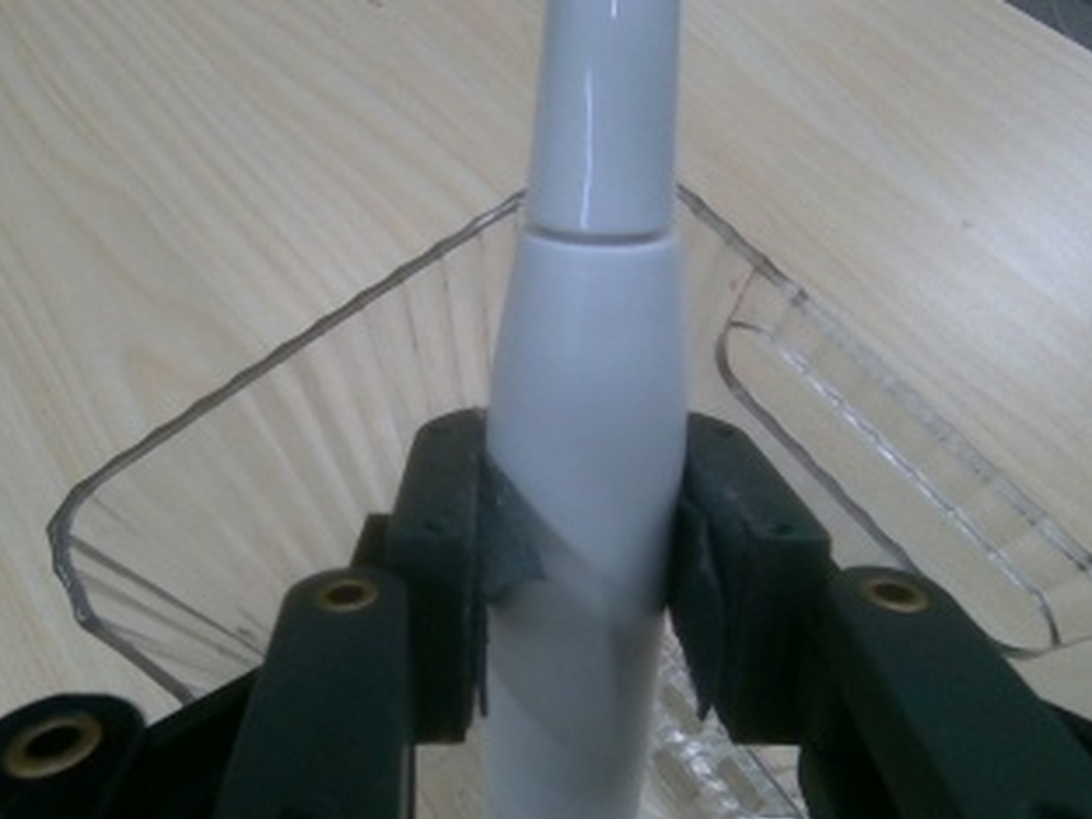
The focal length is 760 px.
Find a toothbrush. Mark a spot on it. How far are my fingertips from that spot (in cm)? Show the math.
Where the fingertips would meet: pixel (562, 464), depth ≈ 11.2 cm
Toothbrush: pixel (589, 358), depth ≈ 8.1 cm
Forward = object depth - fingertip depth = 8.1 - 11.2 = -3.1 cm
Right of the fingertips ≈ 0.0 cm
Down from the fingertips ≈ -1.3 cm
Total distance = √(forward² + right² + down²) = √((-3.1)² + 0.0² + (-1.3)²) = 3.4 cm
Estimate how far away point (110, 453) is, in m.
0.211
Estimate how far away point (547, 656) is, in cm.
9.3
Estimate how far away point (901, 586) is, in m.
0.071
